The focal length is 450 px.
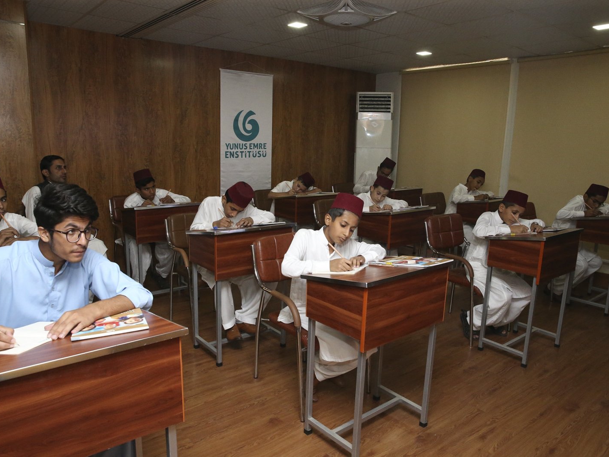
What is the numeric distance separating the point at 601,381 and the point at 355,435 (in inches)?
82.7

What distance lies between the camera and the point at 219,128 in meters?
6.34

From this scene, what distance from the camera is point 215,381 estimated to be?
305 centimetres

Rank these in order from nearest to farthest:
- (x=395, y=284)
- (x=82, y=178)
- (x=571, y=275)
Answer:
1. (x=395, y=284)
2. (x=571, y=275)
3. (x=82, y=178)

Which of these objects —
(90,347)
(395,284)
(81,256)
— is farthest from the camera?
(395,284)

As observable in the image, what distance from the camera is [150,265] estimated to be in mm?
5166

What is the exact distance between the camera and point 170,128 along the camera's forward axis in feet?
19.4

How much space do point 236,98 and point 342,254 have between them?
14.1 ft

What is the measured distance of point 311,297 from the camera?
2.34m

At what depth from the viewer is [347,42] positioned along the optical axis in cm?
560

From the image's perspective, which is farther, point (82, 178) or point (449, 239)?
point (82, 178)

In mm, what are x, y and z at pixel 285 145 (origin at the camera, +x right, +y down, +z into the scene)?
(-305, -1324, 7161)

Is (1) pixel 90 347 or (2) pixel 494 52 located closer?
(1) pixel 90 347

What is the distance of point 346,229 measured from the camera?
2.63 metres

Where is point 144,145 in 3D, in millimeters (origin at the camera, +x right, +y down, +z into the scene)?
(-2041, -1057, 5725)

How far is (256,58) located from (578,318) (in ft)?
17.2

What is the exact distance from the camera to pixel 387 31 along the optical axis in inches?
196

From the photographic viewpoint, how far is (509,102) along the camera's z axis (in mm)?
6455

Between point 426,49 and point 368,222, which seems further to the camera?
point 426,49

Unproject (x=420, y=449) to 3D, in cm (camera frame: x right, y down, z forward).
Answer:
(62, 118, 241)

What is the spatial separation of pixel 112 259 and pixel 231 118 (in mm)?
2515

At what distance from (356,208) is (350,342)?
76 cm

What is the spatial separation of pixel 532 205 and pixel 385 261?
3647mm
